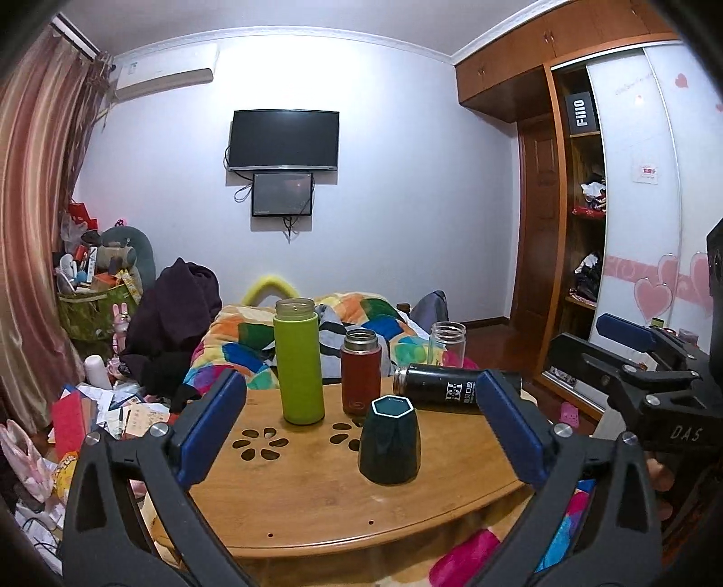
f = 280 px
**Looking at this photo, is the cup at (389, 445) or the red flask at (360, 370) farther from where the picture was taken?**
The red flask is more distant.

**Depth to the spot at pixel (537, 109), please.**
About 65.2 in.

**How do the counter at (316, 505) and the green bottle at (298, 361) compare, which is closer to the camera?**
The nearer one is the counter.

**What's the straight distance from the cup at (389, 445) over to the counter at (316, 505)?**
Close to 4.1 in.

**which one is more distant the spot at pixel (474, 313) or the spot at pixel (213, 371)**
I think the spot at pixel (474, 313).

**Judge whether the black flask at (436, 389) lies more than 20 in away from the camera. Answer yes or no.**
No

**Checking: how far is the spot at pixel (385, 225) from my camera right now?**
About 78.8 in from the camera.

